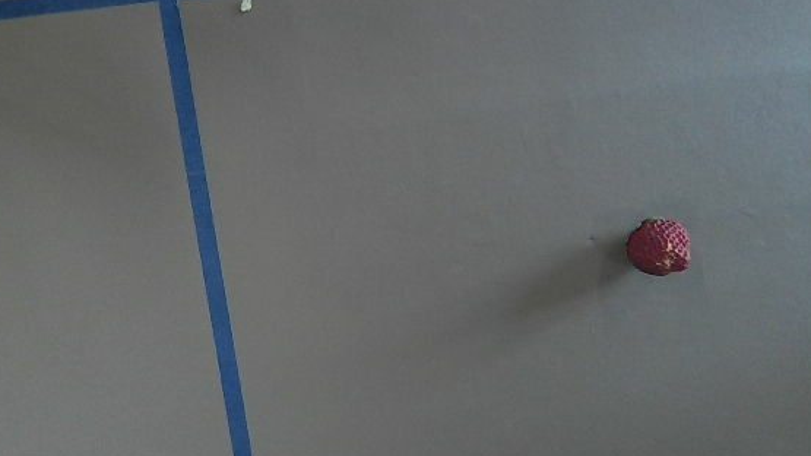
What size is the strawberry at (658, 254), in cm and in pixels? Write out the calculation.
Actual size ≈ 2.9 cm
Opposite edges: (658, 219), (658, 275)
Size in pixels = 275 − 219 = 56 px
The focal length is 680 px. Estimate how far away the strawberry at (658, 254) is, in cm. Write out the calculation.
Distance from the camera = focal length × actual size ÷ size in pixels = 680 × 2.9 ÷ 56 = 35.2 cm
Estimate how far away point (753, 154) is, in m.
0.38
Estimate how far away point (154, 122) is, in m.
0.35
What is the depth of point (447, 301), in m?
0.37
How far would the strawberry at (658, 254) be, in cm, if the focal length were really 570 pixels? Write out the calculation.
Distance from the camera = focal length × actual size ÷ size in pixels = 570 × 2.9 ÷ 56 = 29.5 cm
